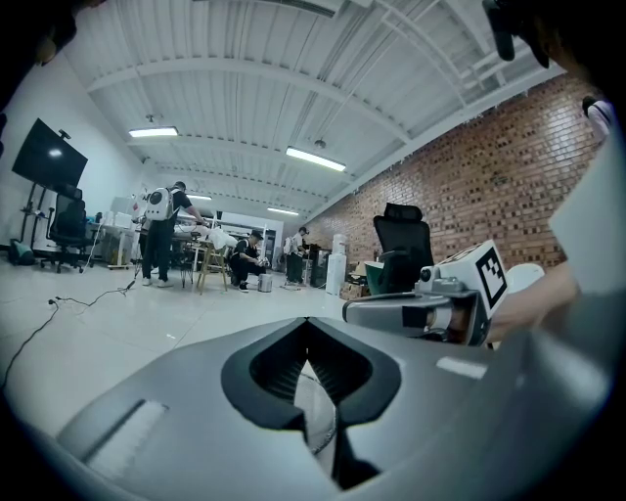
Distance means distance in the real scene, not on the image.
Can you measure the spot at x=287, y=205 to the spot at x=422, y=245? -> approx. 5.29 m
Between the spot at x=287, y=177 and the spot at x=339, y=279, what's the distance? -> approx. 3.06 m
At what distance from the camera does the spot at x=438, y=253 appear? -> approx. 1.48 m
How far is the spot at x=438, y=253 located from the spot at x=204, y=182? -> approx. 6.22 m
